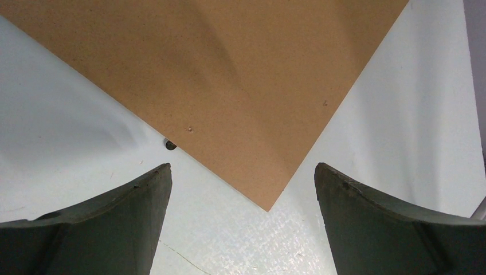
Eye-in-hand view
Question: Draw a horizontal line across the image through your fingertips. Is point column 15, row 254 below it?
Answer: yes

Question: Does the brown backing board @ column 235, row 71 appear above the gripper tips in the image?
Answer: yes

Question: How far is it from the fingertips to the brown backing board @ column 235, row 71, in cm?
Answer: about 7.7 cm

